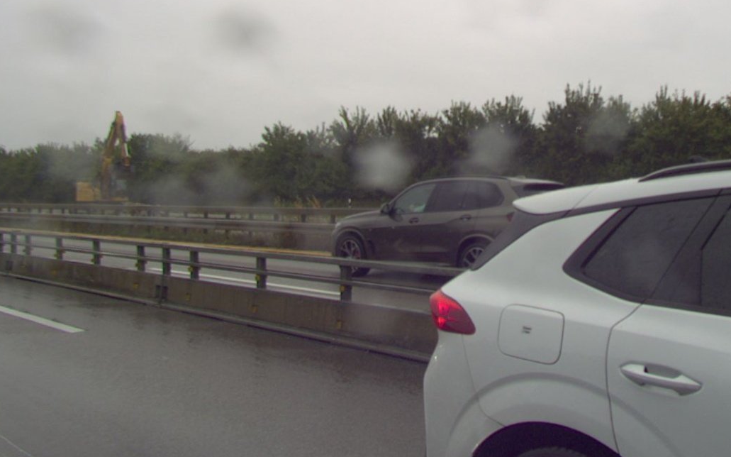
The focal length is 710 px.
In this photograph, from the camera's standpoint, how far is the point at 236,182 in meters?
67.2

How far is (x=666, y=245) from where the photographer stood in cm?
206

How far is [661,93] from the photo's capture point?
3938 centimetres

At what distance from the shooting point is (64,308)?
12.3 m

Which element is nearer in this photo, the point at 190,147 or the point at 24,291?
the point at 24,291

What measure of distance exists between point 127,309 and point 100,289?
1.32m

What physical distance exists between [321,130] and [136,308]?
5359 centimetres

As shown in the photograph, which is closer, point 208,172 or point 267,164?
point 267,164

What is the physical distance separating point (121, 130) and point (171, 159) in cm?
1971

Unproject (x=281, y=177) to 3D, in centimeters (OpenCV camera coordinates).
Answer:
(-728, -447, 6422)

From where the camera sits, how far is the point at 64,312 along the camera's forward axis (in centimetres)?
1288

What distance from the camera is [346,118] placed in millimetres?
59202

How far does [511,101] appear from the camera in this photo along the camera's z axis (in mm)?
47076

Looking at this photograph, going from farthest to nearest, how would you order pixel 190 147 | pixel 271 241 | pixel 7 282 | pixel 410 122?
pixel 190 147, pixel 410 122, pixel 271 241, pixel 7 282

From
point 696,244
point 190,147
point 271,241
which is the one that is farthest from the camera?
point 190,147

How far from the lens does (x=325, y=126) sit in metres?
63.1

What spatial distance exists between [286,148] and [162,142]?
66.7 feet

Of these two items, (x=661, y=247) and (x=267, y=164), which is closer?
(x=661, y=247)

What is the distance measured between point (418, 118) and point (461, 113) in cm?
395

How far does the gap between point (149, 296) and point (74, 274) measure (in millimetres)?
2486

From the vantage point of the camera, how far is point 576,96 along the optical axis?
43632 mm

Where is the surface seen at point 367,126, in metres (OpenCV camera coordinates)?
(0.24, -7.85, 56.11)

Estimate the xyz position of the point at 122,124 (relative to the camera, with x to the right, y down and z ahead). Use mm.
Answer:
(-19223, -8156, 59061)
